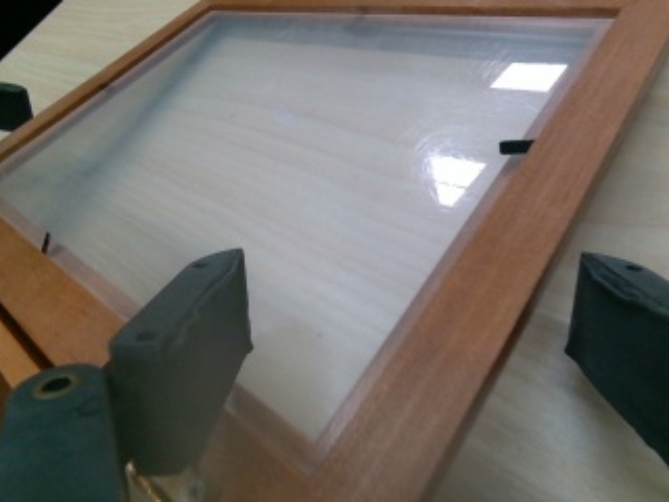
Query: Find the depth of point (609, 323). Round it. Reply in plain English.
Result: Maybe 3 in.
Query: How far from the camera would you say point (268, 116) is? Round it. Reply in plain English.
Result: Roughly 9 in from the viewpoint.
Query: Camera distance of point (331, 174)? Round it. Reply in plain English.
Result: It's 7 in away.
